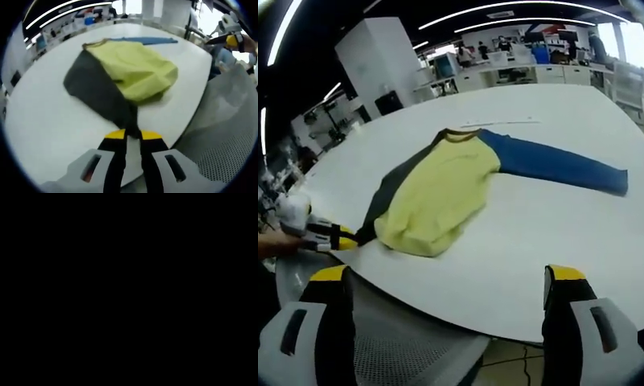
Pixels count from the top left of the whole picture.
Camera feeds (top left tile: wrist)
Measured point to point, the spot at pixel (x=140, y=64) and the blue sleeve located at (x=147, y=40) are 10.6 inches apart.
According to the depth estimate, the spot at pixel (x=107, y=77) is 7.3 inches from the camera.
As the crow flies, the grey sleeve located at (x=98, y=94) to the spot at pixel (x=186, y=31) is 42.3 inches.
